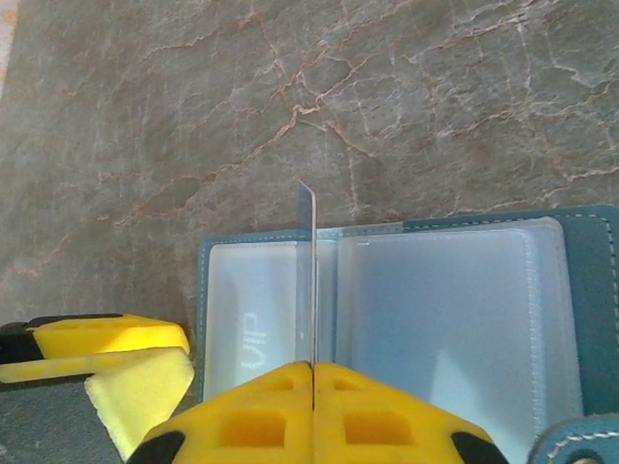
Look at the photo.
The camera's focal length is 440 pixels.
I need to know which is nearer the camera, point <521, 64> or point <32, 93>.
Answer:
Point <521, 64>.
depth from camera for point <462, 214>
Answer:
Approximately 129 millimeters.
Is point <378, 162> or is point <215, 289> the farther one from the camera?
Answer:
Point <215, 289>.
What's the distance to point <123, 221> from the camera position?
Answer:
Approximately 259 millimeters.
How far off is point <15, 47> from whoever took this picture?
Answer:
Approximately 456 millimeters.
